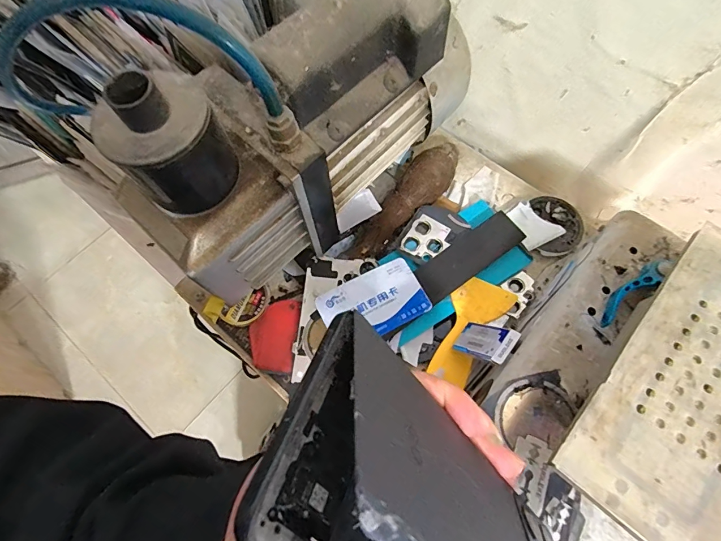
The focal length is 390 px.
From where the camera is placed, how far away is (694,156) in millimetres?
326

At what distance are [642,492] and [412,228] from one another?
239mm

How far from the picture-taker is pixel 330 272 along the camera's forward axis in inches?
13.61

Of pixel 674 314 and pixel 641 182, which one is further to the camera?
pixel 641 182

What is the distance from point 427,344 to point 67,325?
5.196ft

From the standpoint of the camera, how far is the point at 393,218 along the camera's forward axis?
353 millimetres

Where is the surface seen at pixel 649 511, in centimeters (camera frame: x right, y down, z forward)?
(13.1, 10.9, 17.7)

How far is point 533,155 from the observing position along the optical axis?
1.448ft

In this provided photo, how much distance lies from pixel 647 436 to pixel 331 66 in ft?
0.843

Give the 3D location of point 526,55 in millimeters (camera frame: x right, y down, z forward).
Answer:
(154, -199, 363)

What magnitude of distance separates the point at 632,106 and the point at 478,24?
0.159m

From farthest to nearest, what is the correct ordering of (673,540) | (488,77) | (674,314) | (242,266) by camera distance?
(488,77), (242,266), (674,314), (673,540)

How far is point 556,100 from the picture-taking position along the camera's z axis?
376mm

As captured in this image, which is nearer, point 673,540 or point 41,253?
point 673,540

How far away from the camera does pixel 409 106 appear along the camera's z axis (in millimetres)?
296

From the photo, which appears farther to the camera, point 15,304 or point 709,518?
point 15,304

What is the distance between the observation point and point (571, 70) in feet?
1.142

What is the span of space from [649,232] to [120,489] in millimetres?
350

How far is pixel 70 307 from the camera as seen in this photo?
1.463 meters

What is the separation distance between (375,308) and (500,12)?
28.7 cm

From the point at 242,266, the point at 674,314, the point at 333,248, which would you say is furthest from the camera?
the point at 333,248

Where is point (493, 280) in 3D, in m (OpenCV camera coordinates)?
(0.116, 0.009, 0.340)

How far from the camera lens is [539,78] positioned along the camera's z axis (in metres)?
0.372
